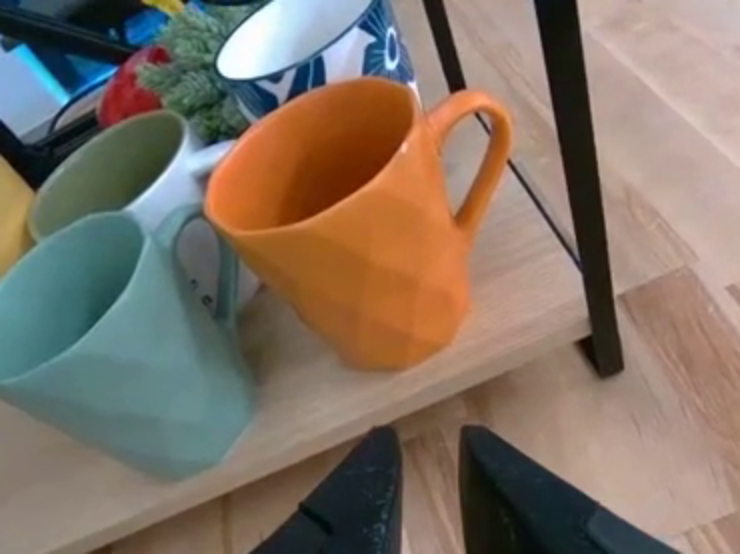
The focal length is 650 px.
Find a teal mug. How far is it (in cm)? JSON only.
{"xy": [95, 347], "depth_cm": 22.6}
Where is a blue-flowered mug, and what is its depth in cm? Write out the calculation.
Position in the image: (277, 47)
Edge pixels: (217, 62), (396, 28)
Size in the image = sqrt((396 - 217)**2 + (62 - 28)**2) = 182 px
True size ~ 8.5 cm
Distance = focal length * true size / size in the image = 650 * 8.5 / 182 = 30.4 cm
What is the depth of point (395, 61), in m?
0.286
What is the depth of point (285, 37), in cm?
31.3
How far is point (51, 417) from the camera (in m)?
0.246
